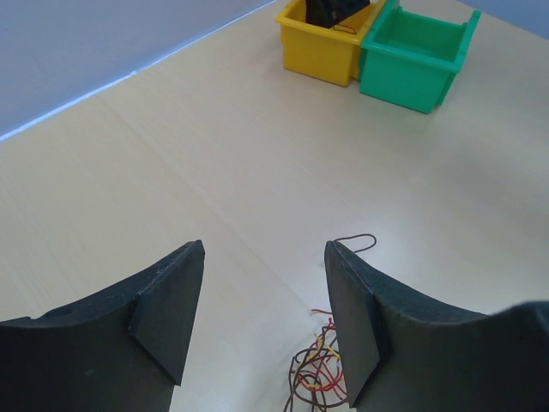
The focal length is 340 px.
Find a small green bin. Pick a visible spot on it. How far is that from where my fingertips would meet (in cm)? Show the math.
Where the fingertips would meet: at (263, 247), depth ≈ 14.9 cm
Small green bin: at (416, 77), depth ≈ 40.7 cm
Ahead = object depth - fingertip depth = 40.7 - 14.9 = 25.8 cm
Right of the fingertips ≈ 17.6 cm
Down from the fingertips ≈ -17.9 cm
Total distance = √(ahead² + right² + down²) = √(25.8² + 17.6² + (-17.9)²) = 36.0 cm
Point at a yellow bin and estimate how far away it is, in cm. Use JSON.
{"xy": [322, 53], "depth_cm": 45.5}
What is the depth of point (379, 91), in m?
0.453
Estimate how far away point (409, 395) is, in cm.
6.2
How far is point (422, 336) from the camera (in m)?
0.050
